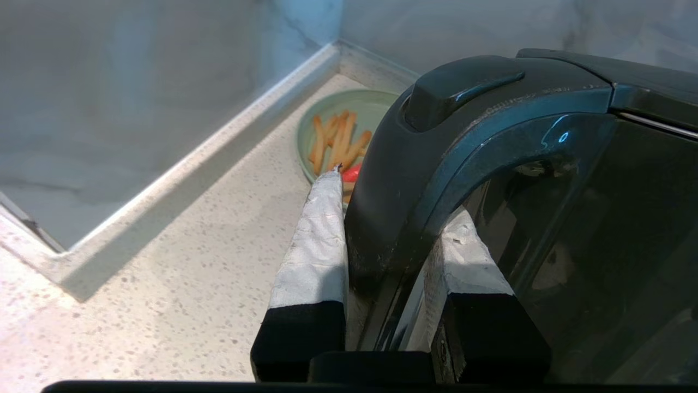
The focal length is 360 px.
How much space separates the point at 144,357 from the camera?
0.28m

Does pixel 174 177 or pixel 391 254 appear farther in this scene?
pixel 174 177

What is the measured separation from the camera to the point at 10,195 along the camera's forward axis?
21.2 cm

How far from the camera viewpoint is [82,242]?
0.908 ft

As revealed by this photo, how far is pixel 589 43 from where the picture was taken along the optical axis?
0.35 metres

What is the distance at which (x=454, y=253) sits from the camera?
0.299 ft

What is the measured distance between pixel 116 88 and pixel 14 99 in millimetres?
61

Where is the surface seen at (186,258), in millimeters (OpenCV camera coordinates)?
(-154, 52, 330)

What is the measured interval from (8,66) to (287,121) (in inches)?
11.45

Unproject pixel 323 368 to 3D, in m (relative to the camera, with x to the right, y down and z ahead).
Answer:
(-0.005, 0.029, 0.062)

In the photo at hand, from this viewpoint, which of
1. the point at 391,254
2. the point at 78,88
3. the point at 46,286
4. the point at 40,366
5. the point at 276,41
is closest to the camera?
the point at 391,254

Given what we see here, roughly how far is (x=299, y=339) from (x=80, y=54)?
0.24 metres

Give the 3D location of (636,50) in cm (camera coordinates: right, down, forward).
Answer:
(27.1, -14.5, 33.4)

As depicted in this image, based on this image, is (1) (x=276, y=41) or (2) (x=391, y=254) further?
(1) (x=276, y=41)

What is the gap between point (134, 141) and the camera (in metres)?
0.28

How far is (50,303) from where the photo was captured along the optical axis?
287 mm

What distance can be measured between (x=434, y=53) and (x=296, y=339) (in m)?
0.42

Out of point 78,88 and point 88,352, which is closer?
point 78,88

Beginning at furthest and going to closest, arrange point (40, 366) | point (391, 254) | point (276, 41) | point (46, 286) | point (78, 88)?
1. point (276, 41)
2. point (46, 286)
3. point (40, 366)
4. point (78, 88)
5. point (391, 254)

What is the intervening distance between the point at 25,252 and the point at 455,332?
1.090 feet

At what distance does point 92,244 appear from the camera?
0.28 metres

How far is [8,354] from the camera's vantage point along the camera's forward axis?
26.2 cm

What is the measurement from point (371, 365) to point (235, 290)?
284 mm
